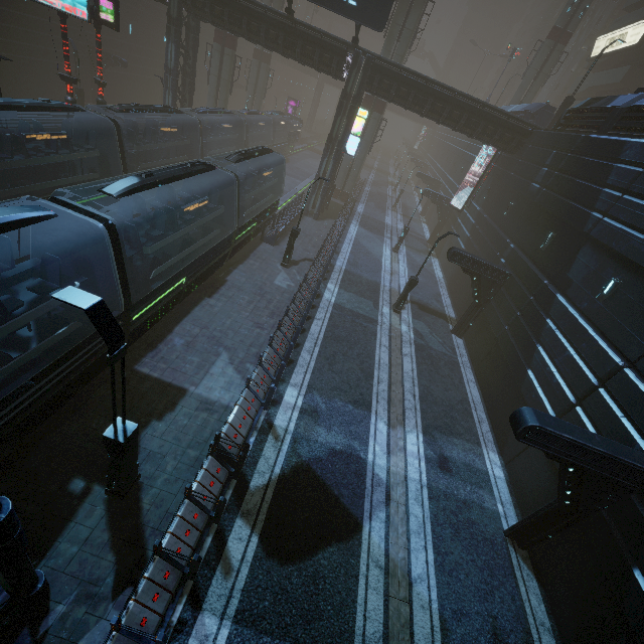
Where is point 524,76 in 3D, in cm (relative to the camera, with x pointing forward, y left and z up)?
(3650, -2298, 2777)

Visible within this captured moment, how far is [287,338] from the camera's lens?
46.1 feet

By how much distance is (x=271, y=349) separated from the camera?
1287 centimetres

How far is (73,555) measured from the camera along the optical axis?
6.87 meters

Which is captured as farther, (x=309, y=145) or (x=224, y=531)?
(x=309, y=145)

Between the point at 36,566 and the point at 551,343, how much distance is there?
55.5 feet

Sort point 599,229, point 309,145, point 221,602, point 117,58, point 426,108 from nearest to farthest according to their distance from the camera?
point 221,602 < point 599,229 < point 426,108 < point 117,58 < point 309,145

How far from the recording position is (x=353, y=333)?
55.6ft

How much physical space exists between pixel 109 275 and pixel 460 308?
2112 centimetres

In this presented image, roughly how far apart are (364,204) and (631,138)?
27571 mm

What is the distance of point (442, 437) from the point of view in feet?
43.5

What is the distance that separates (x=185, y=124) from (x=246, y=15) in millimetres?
8283

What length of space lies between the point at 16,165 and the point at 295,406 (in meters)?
13.7

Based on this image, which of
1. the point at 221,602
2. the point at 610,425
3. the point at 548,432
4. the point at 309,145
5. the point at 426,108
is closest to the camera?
the point at 221,602

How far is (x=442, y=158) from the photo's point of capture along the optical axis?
1984 inches

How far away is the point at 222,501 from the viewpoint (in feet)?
24.5

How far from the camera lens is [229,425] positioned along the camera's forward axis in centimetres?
966

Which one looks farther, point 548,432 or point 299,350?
point 299,350

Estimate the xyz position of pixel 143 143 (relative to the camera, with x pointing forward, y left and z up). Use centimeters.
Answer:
(1869, 1037, 1037)

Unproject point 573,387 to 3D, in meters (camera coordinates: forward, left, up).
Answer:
(11.24, -8.77, -2.30)

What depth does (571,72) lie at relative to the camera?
179 ft

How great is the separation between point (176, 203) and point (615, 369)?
1742cm

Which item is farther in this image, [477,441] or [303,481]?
[477,441]
